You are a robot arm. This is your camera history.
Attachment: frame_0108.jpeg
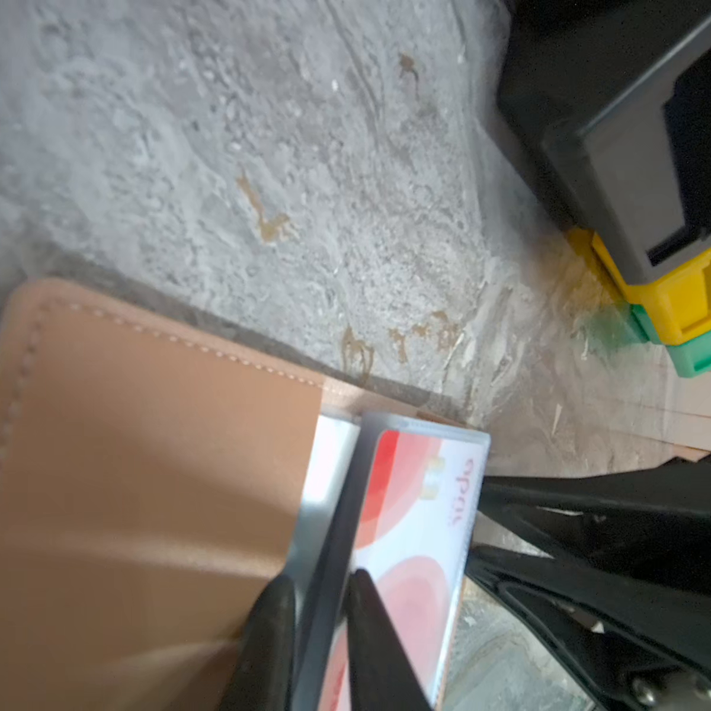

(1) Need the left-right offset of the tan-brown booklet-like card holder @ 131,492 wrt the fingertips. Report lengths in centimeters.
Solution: left: 2.9
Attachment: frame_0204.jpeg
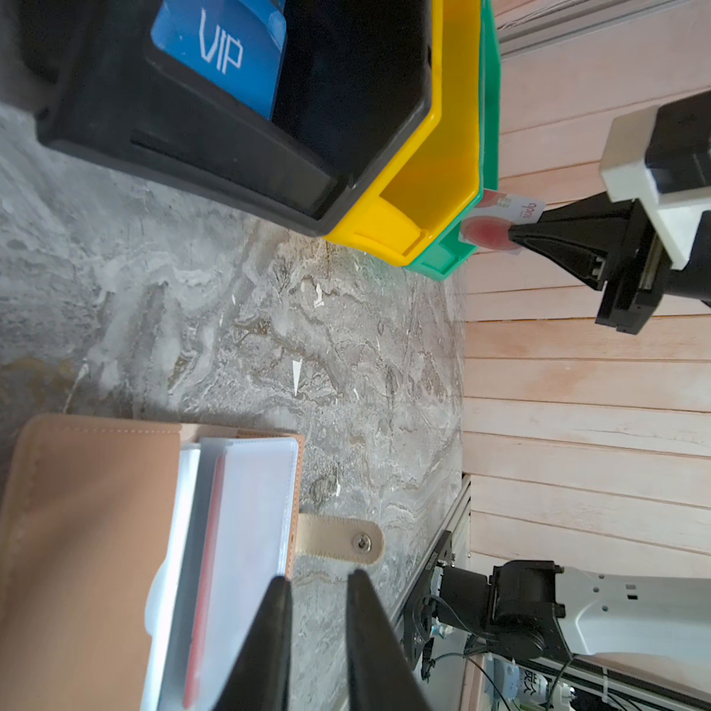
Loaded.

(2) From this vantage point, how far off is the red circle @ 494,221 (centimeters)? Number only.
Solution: 32.3
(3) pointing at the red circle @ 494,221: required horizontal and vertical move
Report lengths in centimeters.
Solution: right: 14.7, then up: 4.2
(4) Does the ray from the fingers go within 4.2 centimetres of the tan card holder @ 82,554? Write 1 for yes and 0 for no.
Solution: 0
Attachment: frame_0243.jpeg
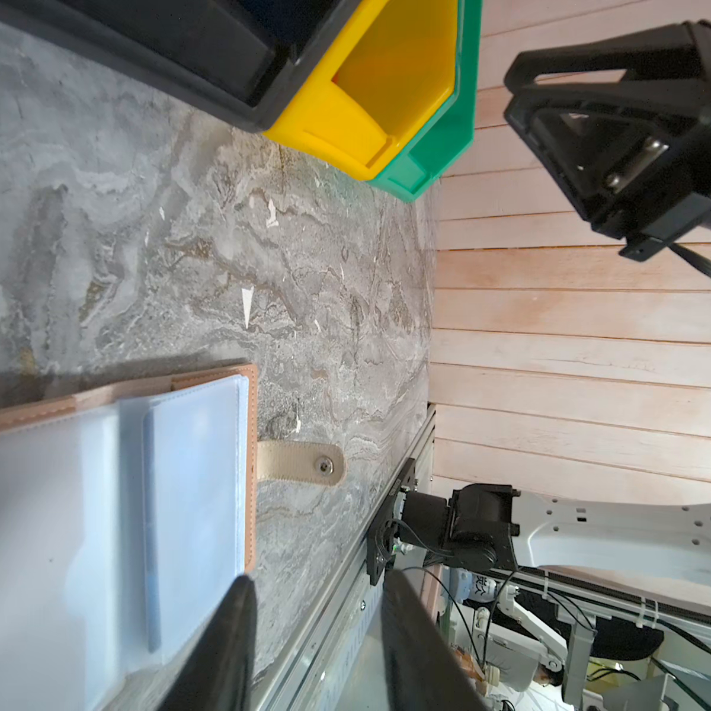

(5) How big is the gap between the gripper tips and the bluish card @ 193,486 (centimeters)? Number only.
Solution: 7.8
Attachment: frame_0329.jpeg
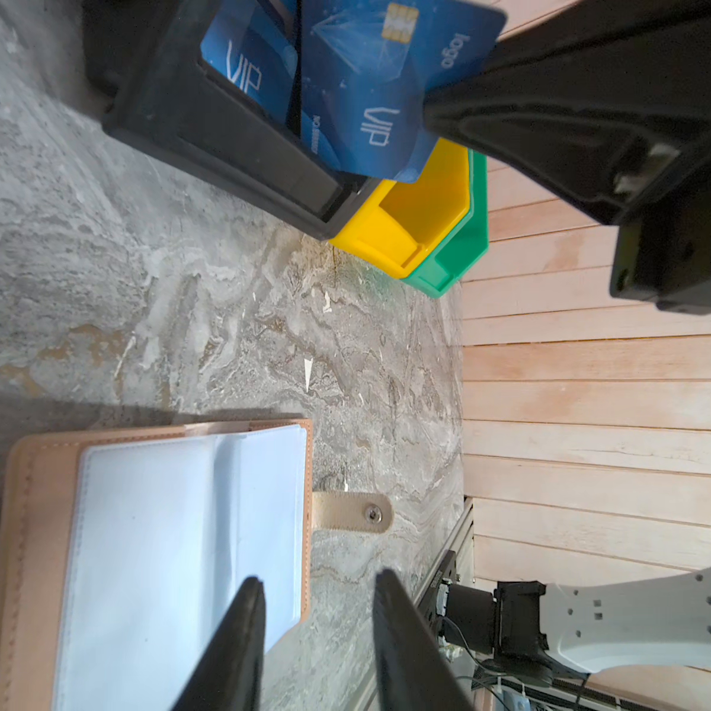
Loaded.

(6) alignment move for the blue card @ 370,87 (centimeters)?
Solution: right: 2.0, then up: 10.6
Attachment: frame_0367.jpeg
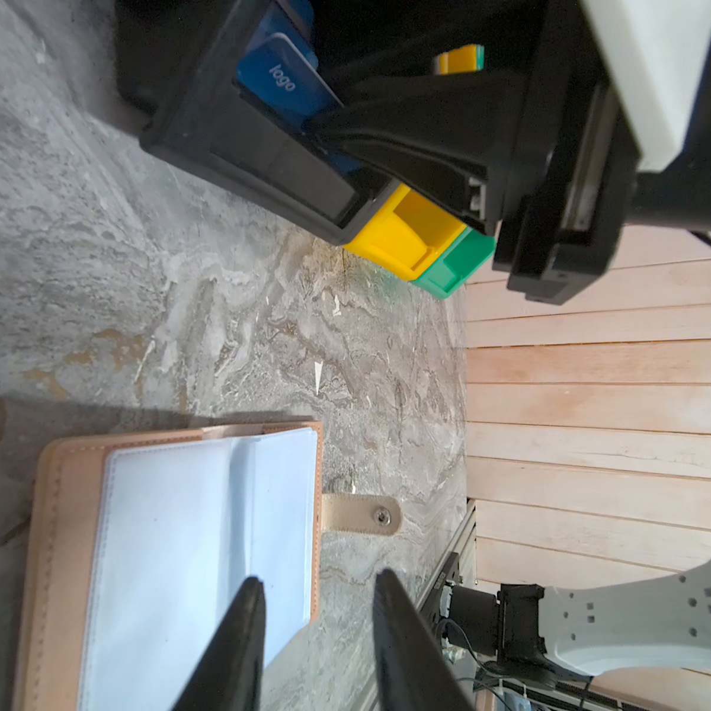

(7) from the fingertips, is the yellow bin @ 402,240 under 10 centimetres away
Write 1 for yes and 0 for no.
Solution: 0
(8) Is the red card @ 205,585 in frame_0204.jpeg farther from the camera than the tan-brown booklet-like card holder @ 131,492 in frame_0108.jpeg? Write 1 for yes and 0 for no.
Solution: 1
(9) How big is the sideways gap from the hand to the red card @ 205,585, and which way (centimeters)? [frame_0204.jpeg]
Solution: left: 4.0
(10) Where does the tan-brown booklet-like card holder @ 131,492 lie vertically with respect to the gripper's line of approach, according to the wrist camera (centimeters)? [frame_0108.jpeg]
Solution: up: 4.3
